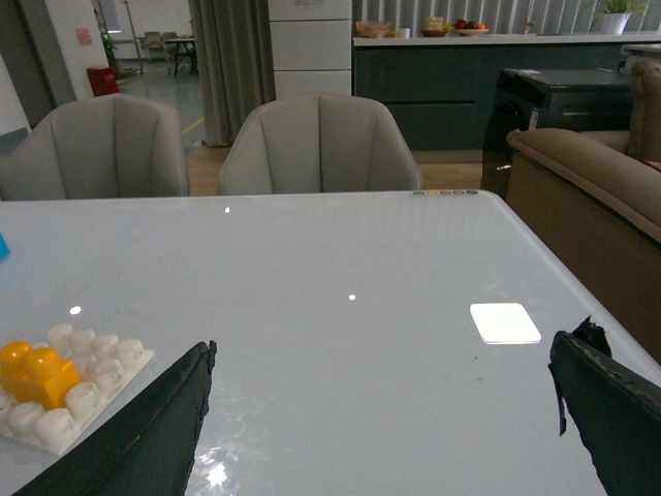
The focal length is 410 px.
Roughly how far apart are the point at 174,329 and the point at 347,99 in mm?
737

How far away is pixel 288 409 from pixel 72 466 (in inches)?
14.13

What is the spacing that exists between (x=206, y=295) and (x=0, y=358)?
0.794 ft

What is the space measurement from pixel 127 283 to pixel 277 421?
0.35 metres

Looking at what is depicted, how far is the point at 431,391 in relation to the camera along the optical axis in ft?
1.37

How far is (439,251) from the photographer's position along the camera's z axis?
0.67 meters

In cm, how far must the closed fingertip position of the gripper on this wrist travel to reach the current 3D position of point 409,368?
36.9

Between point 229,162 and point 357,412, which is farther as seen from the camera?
point 229,162

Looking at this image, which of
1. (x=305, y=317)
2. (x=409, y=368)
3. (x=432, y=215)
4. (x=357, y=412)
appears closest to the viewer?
(x=357, y=412)

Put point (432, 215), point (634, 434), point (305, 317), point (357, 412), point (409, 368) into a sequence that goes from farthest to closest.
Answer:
point (432, 215), point (305, 317), point (409, 368), point (357, 412), point (634, 434)

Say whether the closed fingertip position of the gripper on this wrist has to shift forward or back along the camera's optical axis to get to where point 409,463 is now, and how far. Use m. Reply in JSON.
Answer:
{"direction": "forward", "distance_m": 0.251}

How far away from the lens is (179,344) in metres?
0.48

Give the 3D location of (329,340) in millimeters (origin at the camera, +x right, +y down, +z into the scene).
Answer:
(-1, 104, 487)

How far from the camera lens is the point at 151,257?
67.1cm

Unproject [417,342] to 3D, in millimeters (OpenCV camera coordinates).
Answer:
(101, 105, 481)

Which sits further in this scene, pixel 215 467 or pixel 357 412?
pixel 357 412

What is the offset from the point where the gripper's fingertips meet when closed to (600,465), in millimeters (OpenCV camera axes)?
(48, 22, -16)

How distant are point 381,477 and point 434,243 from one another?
1.406ft

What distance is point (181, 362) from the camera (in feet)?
0.29

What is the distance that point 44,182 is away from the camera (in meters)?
1.06

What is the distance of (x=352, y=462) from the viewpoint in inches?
13.91

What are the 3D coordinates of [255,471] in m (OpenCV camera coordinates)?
(-0.064, 0.186, 0.346)

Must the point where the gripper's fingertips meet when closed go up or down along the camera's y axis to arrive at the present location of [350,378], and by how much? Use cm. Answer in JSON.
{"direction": "down", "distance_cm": 11.1}

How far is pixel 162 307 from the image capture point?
551mm

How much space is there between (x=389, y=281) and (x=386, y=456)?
27.7cm

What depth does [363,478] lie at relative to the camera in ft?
1.12

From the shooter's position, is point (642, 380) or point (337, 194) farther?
point (337, 194)
